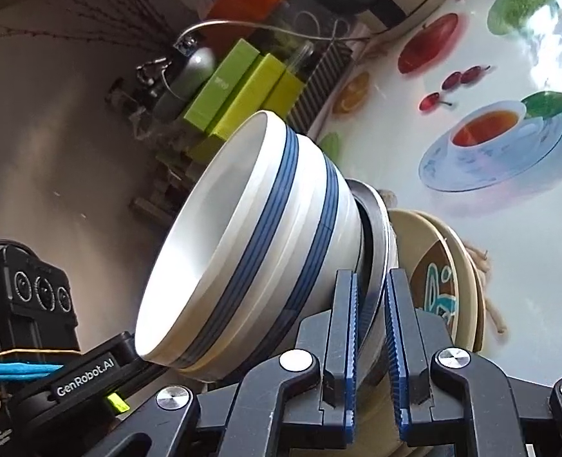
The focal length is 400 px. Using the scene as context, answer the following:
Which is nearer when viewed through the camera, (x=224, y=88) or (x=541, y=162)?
(x=541, y=162)

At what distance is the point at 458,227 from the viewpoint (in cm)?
20.0

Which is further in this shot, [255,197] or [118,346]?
[118,346]

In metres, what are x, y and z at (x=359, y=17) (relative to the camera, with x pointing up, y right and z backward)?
(0.265, 0.091, -0.439)

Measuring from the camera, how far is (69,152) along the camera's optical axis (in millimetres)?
1004

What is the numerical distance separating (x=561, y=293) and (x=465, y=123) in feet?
0.481

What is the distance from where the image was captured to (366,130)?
0.358 m

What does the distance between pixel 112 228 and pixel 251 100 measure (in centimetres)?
71.0

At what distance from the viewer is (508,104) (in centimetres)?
20.7

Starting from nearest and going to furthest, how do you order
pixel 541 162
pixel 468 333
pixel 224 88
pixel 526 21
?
pixel 468 333 < pixel 541 162 < pixel 526 21 < pixel 224 88

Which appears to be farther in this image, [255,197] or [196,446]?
[255,197]

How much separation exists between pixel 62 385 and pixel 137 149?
1.025m

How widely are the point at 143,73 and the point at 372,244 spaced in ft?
1.965

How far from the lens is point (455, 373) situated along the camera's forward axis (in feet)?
0.233

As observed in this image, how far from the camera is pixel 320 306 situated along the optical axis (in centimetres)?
12.3

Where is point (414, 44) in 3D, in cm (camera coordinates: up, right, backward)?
(19.6, 13.8, -37.1)

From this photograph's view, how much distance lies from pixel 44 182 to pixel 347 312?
1130mm

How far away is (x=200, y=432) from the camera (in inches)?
2.81

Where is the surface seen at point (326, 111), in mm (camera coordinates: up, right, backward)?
(161, 61, -525)

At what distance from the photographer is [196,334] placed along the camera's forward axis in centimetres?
11.1

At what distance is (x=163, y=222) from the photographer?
1.097 m

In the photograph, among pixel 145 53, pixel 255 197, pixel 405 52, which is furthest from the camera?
pixel 145 53

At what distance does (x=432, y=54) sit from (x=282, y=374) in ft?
1.111
